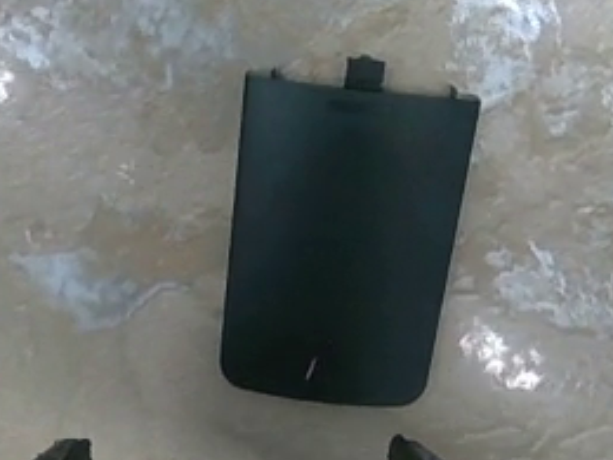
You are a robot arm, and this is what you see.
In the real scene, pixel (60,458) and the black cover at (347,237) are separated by 0.061 m, point to point.
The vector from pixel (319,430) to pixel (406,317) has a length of 0.030 m.
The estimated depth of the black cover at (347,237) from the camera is 0.159 m.
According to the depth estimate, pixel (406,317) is 0.163 m from the camera.
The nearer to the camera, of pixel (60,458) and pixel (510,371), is pixel (60,458).
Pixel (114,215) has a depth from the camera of 0.164 m.
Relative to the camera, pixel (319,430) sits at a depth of 0.176 m.
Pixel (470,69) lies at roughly 0.156 m from the camera.
